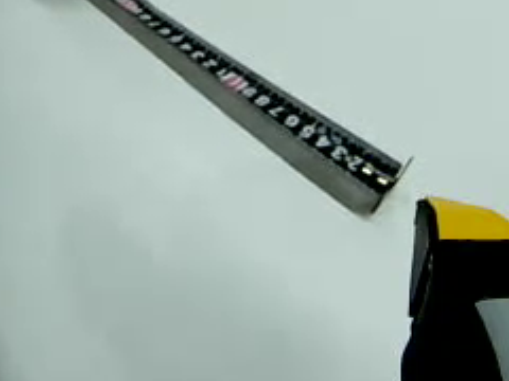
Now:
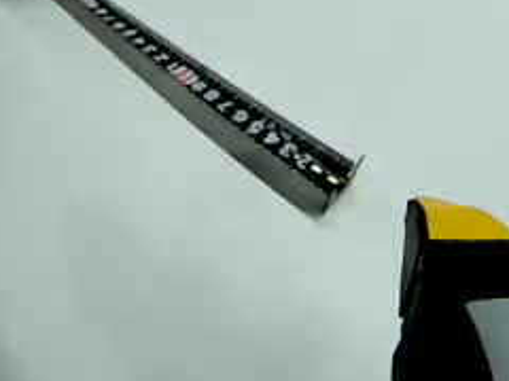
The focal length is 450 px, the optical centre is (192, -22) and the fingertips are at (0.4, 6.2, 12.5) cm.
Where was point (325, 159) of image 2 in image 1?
[374, 161]
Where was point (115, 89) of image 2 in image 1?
[156, 94]
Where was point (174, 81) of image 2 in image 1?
[224, 87]
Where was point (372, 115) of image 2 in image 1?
[412, 119]
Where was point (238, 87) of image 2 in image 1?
[288, 93]
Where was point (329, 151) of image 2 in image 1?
[378, 153]
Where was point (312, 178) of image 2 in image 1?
[364, 180]
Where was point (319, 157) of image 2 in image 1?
[368, 159]
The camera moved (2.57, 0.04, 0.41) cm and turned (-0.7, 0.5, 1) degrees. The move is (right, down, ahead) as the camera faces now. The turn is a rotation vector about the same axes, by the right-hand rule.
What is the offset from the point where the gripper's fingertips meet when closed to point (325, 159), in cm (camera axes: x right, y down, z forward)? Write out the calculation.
Match in image 1: (374, 161)
Lens distortion: too large to triangulate
Depth ≈ 18.7 cm
Right of the camera ≈ 6.1 cm
Down from the camera ≈ 8.3 cm
Offset = (right, down, depth) − fingertips = (6.1, 8.3, 18.7) − (0.4, 6.2, 12.5) = (5.7, 2.1, 6.2) cm
Would closing now pinch that exact spot? no
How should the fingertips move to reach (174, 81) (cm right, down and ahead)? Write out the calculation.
Match in image 1: (224, 87)
Lens distortion: small
Corrected for the turn = (224, 87) rotated by (0.7, -0.5, -1) degrees = (222, 81)
Shift in x = 222 − 174 = 48 px
Pixels from centre = 222 − 192 = 30 px
Depth = (focal length × move right − pixels from centre × move ahead) / shift = (450 × 2.57 − 30 × 0.41) / 48 = (1156.5 − 12.3) / 48 = 1144.2 / 48 = 23.8 cm
Right of the camera = (x − centre x) × depth / focal length = (174 − 192) × 23.8 / 450 = -1.0 cm
Down from the camera = (y − centre y) × depth / focal length = (81 − (-22)) × 23.8 / 450 = 5.4 cm
Offset = (right, down, depth) − fingertips = (-1.0, 5.4, 23.8) − (0.4, 6.2, 12.5) = (-1.4, -0.8, 11.3) cm
Would closing now pinch that exact spot? no
